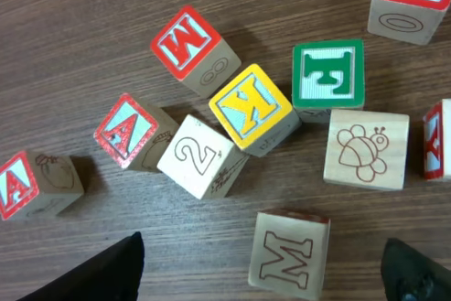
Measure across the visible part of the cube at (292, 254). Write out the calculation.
Physical size ~ 3.0 cm
Endpoints: (252, 248), (325, 259)
Size in pixels = sqrt((325 - 252)**2 + (259 - 248)**2) = 74 px
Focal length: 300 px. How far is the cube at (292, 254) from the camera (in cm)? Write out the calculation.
Depth = focal length * physical size / size in pixels = 300 * 3.0 / 74 = 12.2 cm
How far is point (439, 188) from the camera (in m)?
0.137
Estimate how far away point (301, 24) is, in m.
0.169
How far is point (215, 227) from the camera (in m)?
0.163
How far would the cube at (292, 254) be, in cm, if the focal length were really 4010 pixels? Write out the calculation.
Depth = focal length * physical size / size in pixels = 4010 * 3.0 / 74 = 162.6 cm
